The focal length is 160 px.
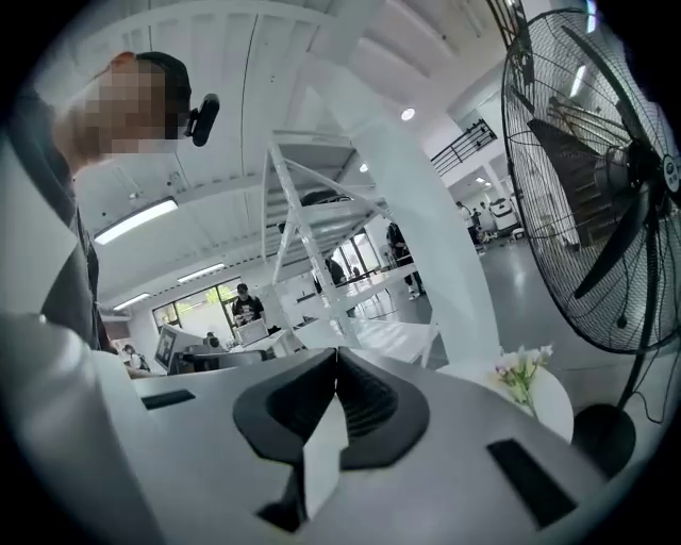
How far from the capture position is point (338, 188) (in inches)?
27.81

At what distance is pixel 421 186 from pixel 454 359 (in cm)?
85.6

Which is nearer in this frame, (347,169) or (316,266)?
(316,266)

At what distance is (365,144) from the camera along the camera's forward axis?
2.334 ft

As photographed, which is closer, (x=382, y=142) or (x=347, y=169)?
(x=382, y=142)

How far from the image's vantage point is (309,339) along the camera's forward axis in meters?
1.734

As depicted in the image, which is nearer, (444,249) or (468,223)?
(444,249)

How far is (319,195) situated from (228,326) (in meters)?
4.860

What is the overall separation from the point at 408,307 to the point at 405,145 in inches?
88.63

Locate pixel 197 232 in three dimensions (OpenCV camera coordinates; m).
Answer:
(-2.703, -0.723, 2.390)

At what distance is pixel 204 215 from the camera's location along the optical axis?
6.976ft

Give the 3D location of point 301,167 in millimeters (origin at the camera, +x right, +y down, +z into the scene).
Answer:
(-173, -459, 630)

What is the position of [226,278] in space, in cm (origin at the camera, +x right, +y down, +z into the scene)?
(-335.8, 21.9, 411.9)

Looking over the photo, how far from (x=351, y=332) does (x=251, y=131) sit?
2.125m

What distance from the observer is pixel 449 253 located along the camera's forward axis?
1.912ft

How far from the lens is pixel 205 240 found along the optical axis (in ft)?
8.997

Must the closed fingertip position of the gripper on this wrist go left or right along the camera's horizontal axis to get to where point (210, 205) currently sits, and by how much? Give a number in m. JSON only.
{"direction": "left", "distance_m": 2.049}

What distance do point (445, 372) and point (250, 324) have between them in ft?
7.597

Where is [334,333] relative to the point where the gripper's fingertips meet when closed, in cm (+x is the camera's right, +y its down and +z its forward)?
(-5.6, 59.1, 147.2)

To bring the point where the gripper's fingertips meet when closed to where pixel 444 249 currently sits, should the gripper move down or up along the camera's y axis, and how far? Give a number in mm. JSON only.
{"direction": "up", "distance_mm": 141}

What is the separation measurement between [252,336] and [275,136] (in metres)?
2.295

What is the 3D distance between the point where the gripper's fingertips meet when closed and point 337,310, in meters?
0.462

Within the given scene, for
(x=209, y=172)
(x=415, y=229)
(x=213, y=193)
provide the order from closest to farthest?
(x=415, y=229), (x=209, y=172), (x=213, y=193)

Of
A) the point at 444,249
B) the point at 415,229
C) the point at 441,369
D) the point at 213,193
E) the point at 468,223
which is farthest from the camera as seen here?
the point at 468,223

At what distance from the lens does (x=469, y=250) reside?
2.047ft

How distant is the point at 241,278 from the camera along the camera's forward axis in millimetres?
4301

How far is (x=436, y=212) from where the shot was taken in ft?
1.923
